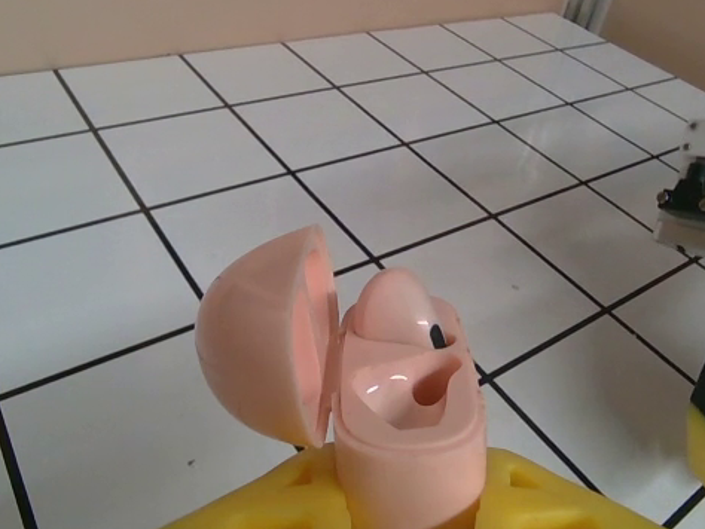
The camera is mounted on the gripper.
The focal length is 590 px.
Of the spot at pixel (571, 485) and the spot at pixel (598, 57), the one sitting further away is the spot at pixel (598, 57).
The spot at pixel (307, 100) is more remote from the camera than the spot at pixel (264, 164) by 8 cm.
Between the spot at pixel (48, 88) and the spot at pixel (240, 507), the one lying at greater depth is the spot at pixel (48, 88).
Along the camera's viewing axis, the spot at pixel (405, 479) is 7 cm out.
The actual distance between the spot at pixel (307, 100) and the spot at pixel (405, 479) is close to 45 cm.
